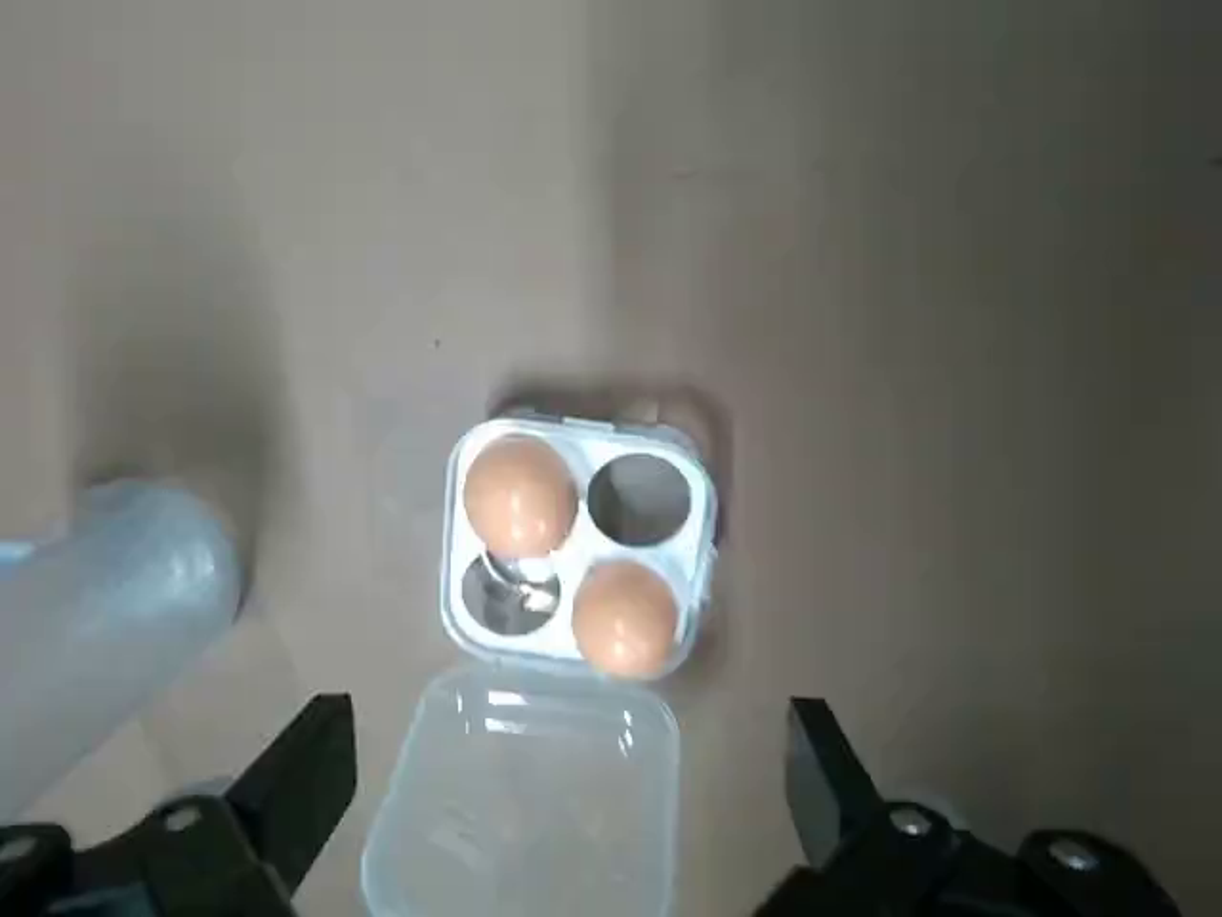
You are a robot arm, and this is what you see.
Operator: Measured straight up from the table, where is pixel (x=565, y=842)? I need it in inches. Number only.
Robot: 3.7
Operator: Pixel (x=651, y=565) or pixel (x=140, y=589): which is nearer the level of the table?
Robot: pixel (x=651, y=565)
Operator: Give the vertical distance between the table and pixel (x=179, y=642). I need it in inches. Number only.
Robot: 1.7
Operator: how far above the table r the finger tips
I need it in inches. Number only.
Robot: 6.6
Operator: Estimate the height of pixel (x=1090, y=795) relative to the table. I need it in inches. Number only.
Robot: 0.0
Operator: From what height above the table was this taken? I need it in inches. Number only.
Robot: 11.9
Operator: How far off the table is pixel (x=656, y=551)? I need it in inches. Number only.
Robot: 1.1
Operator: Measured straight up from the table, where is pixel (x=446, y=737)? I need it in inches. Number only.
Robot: 2.2
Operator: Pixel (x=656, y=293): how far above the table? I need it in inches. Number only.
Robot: 0.0
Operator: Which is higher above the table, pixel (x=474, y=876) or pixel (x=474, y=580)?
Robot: pixel (x=474, y=876)
